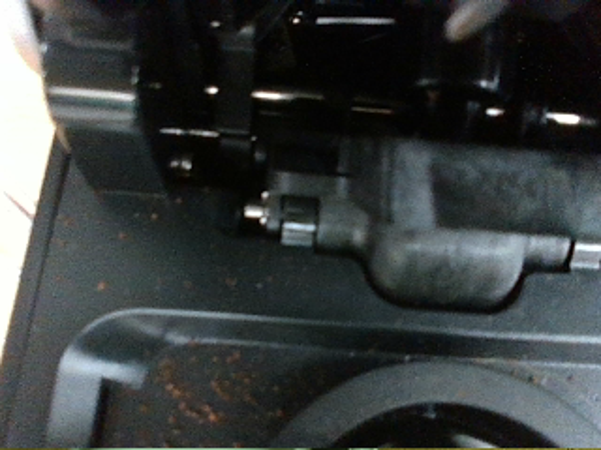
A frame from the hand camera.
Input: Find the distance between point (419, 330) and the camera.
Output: 82 millimeters.
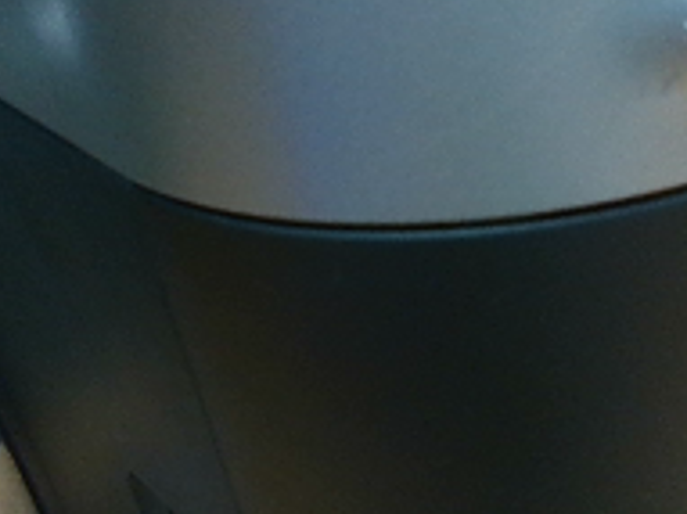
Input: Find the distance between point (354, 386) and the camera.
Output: 122 millimeters.
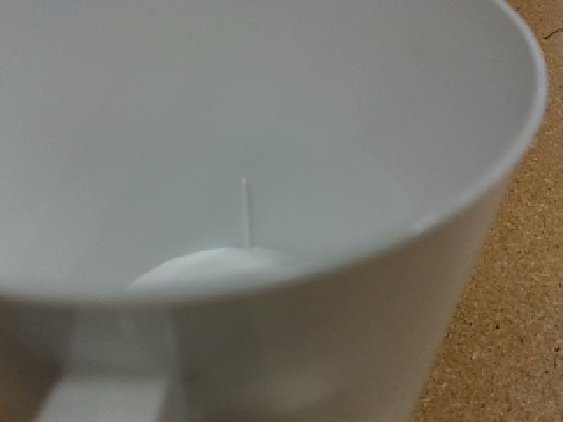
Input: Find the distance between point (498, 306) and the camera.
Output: 224 millimeters.
